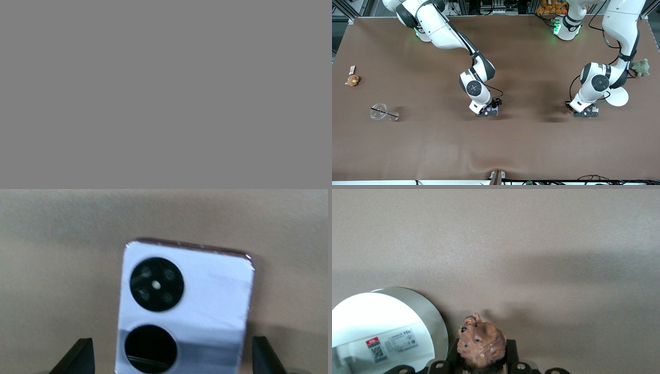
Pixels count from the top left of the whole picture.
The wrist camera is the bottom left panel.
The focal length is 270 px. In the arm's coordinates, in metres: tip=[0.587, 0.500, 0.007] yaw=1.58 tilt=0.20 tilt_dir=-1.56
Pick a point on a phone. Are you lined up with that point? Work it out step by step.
Phone: at (186, 316)
Where the gripper would land: (173, 342)
Error right in the image ~ 0.009 m
Error up in the image ~ 0.021 m
Image right, in the arm's axes = (cos(yaw), sin(yaw)) = (cos(1.58), sin(1.58)) = (-0.009, 1.000)
Image up, in the arm's axes = (-sin(yaw), cos(yaw)) = (-1.000, -0.009)
Move = error right * image right + error up * image up = 0.009 * (-0.009, 1.000) + 0.021 * (-1.000, -0.009) = (-0.021, 0.009) m
Goal = tip + move = (0.587, 0.500) + (-0.021, 0.009) = (0.566, 0.509) m
Length of the move = sqrt((-0.021)**2 + 0.009**2) = 0.023 m
Lined up (within 0.02 m)? 0.023 >= 0.02, so no
